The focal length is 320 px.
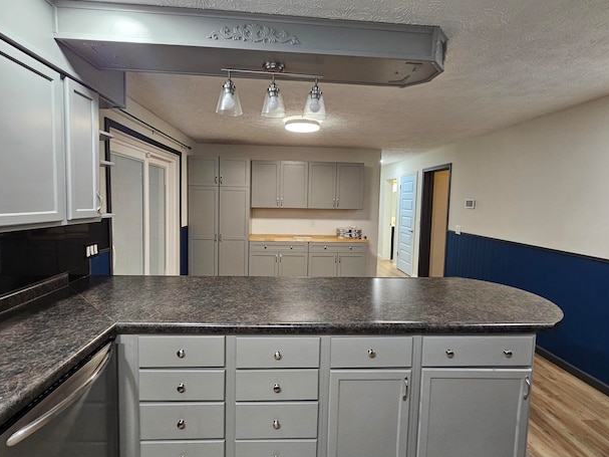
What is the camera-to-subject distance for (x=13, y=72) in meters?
1.19

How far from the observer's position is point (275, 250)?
477 cm

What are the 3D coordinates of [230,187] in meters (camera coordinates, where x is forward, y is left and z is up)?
(4.76, 1.11, 0.61)

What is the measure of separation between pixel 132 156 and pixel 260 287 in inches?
79.5

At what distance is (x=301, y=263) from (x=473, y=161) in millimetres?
2749

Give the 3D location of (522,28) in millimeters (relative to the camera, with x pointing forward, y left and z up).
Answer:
(1622, -1094, 1004)

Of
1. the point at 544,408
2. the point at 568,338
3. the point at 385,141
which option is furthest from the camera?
the point at 385,141

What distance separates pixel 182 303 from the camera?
163cm

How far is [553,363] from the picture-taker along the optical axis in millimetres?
3074

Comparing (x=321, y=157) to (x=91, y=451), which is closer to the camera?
(x=91, y=451)

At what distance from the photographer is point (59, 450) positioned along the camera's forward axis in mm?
1078

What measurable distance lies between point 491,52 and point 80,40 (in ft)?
7.03

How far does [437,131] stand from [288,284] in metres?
2.96

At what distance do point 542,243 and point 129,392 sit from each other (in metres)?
3.64

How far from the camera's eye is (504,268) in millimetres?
3691

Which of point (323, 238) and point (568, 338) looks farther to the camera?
point (323, 238)

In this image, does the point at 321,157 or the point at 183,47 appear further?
the point at 321,157

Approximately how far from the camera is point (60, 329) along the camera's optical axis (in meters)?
1.29

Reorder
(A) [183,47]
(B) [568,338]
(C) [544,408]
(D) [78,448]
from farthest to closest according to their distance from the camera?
(B) [568,338] > (C) [544,408] > (A) [183,47] > (D) [78,448]

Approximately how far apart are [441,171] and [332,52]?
186 inches

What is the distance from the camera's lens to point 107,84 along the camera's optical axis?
1811 millimetres

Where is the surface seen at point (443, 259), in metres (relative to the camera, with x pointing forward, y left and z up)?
(5.26, -2.26, -0.50)

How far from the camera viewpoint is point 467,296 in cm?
188
